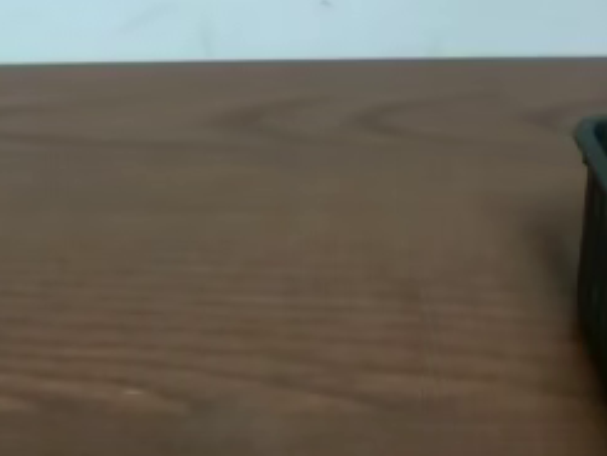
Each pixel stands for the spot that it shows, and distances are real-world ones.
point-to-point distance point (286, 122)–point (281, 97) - 0.035 m
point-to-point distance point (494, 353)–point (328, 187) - 0.151 m
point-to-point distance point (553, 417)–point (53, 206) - 0.280 m
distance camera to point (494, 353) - 0.350 m
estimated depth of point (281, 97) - 0.554 m
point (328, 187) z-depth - 0.461 m
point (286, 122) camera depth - 0.525 m
